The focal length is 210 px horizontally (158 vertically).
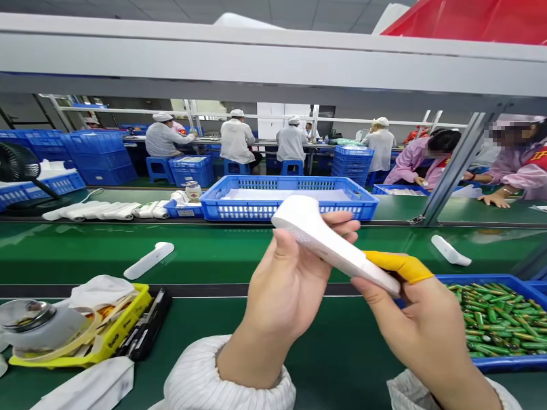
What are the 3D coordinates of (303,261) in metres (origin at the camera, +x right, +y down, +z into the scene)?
(0.026, 0.064, 0.173)

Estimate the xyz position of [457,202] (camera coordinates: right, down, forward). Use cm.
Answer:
(121.9, -2.4, 129.1)

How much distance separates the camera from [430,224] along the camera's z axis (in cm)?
71.2

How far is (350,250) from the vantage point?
16.1 cm

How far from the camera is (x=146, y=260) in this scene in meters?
0.52

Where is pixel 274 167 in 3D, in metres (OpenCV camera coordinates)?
(0.059, -1.051, 4.780)

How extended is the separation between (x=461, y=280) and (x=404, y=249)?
435mm

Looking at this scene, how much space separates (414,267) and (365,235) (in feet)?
2.10

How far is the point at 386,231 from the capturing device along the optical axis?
74.5 centimetres

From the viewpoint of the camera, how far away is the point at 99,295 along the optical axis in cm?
36.1

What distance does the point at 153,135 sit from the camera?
329.8 centimetres

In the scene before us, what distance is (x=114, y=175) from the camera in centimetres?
356.6

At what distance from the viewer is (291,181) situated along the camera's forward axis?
41.65 inches

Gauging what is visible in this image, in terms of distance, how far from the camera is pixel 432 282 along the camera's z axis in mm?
132

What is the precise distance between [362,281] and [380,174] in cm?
413.6
